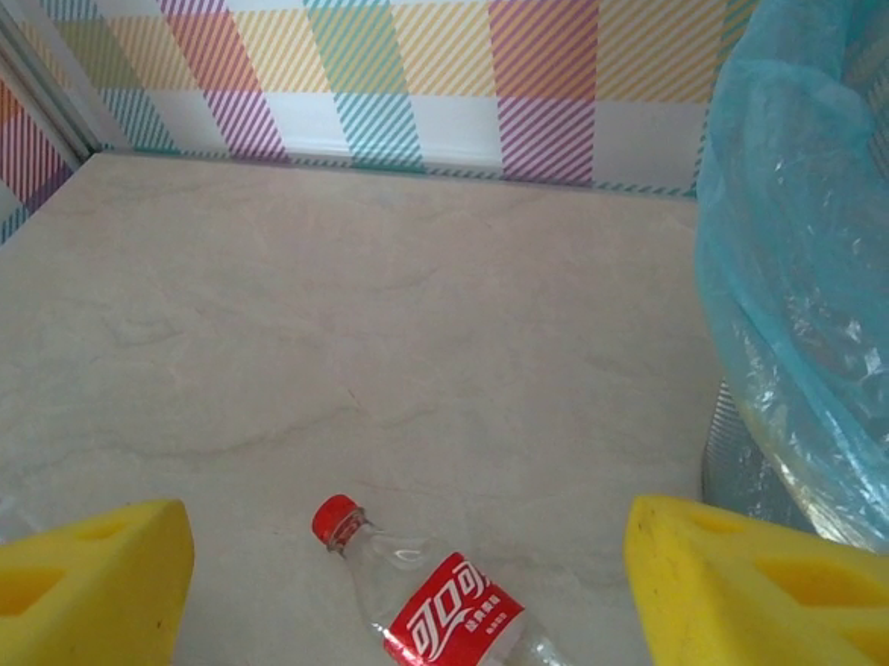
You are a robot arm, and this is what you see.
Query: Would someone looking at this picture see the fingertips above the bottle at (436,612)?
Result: Yes.
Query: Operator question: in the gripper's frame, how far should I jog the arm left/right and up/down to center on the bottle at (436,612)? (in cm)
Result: 2 cm to the right, 20 cm down.
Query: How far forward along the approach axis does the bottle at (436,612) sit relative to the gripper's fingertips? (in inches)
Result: About 5 in.
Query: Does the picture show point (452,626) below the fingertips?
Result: Yes.
